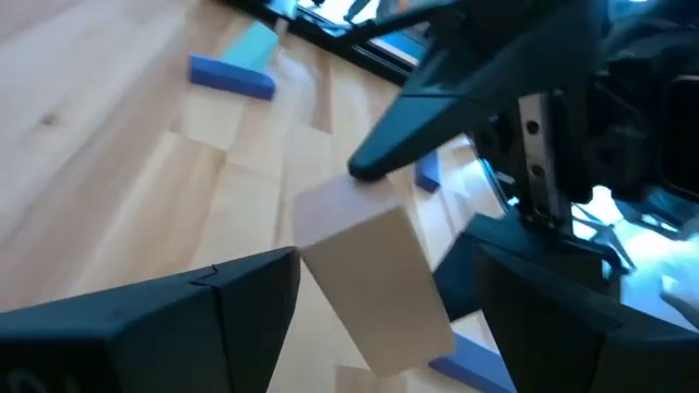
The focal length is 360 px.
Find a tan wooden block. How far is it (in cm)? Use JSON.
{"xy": [355, 238], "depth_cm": 9.7}
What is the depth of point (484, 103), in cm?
10.9
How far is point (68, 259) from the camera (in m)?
0.165
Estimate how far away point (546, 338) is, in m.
0.071
